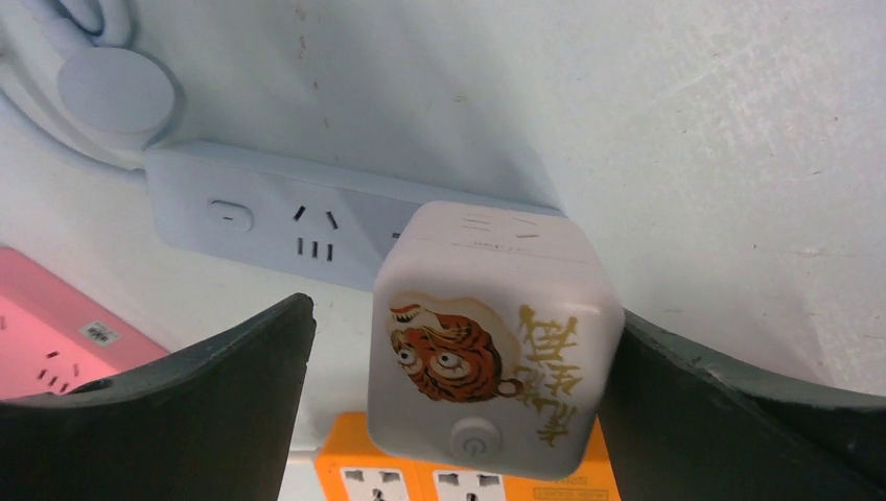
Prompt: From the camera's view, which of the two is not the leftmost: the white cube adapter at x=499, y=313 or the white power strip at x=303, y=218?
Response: the white cube adapter

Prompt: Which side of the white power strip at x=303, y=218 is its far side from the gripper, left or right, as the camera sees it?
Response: left

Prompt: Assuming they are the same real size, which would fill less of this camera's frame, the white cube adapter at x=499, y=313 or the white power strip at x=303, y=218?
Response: the white power strip

